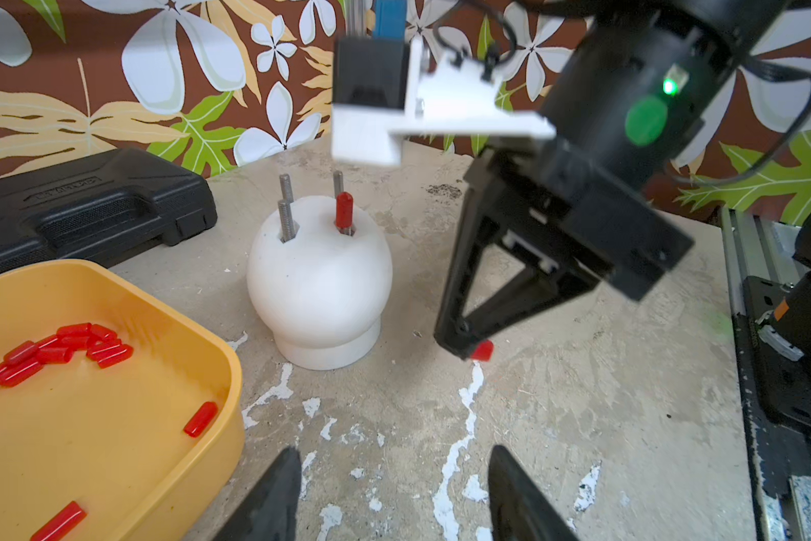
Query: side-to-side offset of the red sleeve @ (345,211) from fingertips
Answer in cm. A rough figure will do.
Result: left: 4 centimetres
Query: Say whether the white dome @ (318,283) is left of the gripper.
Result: yes
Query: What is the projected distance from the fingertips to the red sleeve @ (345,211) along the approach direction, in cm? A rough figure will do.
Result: 17 centimetres
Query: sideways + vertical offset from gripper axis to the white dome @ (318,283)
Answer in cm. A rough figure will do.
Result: left: 6 centimetres; down: 3 centimetres
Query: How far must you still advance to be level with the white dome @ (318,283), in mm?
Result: 149 millimetres
